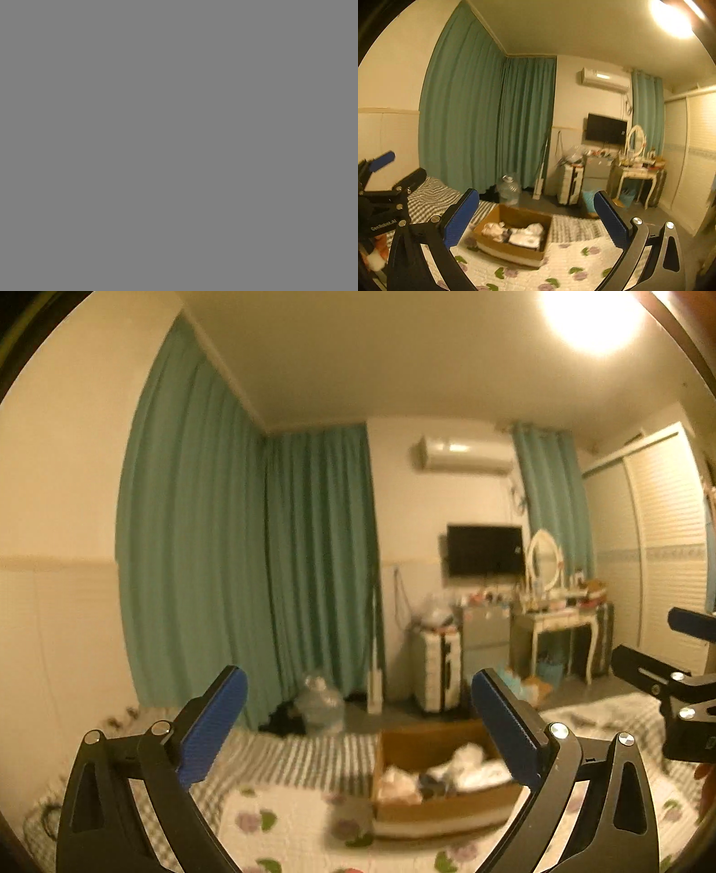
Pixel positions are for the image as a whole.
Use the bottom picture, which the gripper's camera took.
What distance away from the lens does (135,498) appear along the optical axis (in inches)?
28.36

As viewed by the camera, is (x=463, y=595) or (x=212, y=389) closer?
(x=212, y=389)

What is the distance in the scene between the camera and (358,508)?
219.8 centimetres

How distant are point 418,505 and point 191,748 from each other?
7.447 feet

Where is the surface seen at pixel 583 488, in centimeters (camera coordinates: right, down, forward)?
(225.0, -96.5, 200.1)

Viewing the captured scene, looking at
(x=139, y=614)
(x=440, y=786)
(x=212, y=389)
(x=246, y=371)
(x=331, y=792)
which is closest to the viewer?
(x=440, y=786)

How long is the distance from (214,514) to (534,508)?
2.468 metres

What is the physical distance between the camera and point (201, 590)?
1.184 metres

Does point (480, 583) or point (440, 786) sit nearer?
point (440, 786)

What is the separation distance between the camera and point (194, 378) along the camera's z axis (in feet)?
3.139

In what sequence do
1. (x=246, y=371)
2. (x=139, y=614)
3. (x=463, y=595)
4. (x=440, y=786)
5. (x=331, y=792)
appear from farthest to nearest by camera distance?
(x=463, y=595) → (x=246, y=371) → (x=139, y=614) → (x=331, y=792) → (x=440, y=786)

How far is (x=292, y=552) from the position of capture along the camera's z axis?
2197mm

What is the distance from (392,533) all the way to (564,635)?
71.24 inches

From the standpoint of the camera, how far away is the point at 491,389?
1629 mm

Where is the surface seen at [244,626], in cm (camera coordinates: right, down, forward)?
(-71.0, 27.4, 164.0)

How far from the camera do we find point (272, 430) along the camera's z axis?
219.5 cm

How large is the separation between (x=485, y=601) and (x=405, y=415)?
171.5cm

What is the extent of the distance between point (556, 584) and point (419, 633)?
1.400 m

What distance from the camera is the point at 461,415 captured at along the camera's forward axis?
208.3 cm

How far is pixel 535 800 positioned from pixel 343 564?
7.133ft

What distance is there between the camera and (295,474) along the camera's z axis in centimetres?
221.2

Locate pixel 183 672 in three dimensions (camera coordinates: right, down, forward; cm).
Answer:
(-73.6, 37.6, 96.4)

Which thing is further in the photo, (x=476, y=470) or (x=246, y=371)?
(x=476, y=470)
